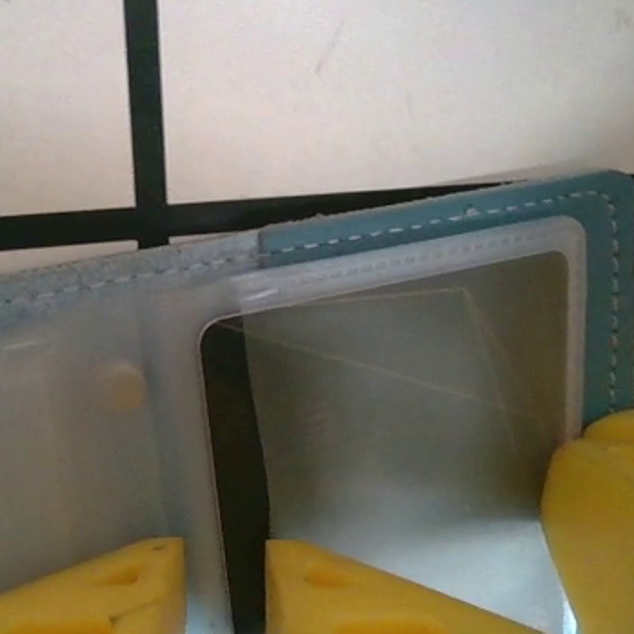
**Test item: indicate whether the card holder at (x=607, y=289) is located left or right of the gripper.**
Right

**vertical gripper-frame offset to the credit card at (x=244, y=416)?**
1.9 cm up

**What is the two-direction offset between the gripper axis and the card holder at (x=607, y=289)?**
5.7 cm to the right, 2.8 cm up

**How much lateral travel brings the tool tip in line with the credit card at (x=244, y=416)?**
0.3 cm to the right

